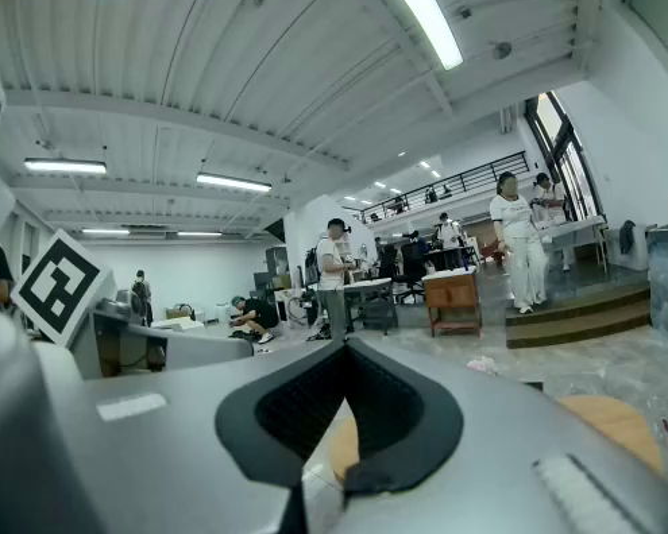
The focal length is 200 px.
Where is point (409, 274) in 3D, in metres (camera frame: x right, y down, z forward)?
(1.239, 0.138, 3.229)

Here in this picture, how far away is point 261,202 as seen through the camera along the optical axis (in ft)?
13.253

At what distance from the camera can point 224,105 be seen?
152.3 centimetres

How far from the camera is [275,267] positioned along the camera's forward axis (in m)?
5.521

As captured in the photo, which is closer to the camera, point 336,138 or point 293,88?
point 293,88

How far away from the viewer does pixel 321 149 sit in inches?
103.63

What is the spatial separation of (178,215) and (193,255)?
137.6cm

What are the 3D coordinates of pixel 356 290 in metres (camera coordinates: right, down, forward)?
(0.338, 0.354, 3.022)

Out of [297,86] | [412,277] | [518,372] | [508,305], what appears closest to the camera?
[518,372]

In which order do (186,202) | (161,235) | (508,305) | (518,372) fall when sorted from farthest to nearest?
1. (161,235)
2. (186,202)
3. (508,305)
4. (518,372)

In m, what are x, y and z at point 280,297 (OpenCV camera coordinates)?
(-1.105, 0.631, 4.149)

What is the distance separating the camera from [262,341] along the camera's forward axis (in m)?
3.282

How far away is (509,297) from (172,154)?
460.7cm

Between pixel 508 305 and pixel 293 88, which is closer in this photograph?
pixel 293 88

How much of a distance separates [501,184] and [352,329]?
281.0 cm

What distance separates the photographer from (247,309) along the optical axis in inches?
143.13

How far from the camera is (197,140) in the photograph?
6.397ft

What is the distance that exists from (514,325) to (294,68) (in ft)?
10.390

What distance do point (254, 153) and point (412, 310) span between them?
3.130m

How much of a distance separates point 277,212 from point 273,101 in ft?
10.557

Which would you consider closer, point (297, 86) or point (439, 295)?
point (297, 86)

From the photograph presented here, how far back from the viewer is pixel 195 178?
9.303 feet

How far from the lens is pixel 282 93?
5.031 feet
